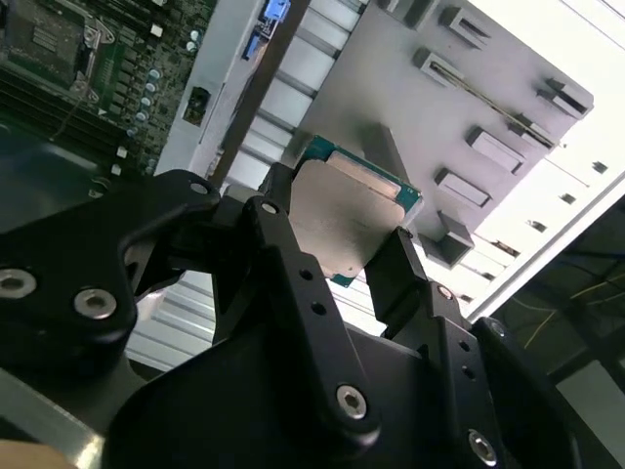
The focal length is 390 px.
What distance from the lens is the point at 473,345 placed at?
0.315ft

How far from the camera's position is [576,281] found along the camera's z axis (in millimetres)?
1433

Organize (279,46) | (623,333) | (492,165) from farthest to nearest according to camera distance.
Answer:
(623,333) → (492,165) → (279,46)

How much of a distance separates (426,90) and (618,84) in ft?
0.559

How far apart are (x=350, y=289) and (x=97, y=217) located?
415mm

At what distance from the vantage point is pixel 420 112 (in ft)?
1.160

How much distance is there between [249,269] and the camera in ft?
0.316

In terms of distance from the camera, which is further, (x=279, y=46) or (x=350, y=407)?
(x=279, y=46)

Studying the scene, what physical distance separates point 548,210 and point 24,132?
53.1cm

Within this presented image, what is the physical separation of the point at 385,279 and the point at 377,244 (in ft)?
0.050

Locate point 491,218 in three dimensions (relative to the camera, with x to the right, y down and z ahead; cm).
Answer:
(19.5, -1.5, 41.5)

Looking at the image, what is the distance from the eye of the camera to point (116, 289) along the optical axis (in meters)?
0.064

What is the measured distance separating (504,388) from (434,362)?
2.7 cm

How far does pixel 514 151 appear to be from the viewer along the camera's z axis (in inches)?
14.13

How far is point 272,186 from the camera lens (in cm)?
12.7

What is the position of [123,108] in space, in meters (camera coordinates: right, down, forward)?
(-0.170, -0.112, 0.348)

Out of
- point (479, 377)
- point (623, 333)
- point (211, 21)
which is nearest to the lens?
point (479, 377)

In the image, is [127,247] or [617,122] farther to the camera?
[617,122]

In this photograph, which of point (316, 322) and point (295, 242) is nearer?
point (316, 322)

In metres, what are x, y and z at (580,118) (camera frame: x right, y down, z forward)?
(0.231, -0.098, 0.327)

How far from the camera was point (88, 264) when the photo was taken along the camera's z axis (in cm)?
6.6

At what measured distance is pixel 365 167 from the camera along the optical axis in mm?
135
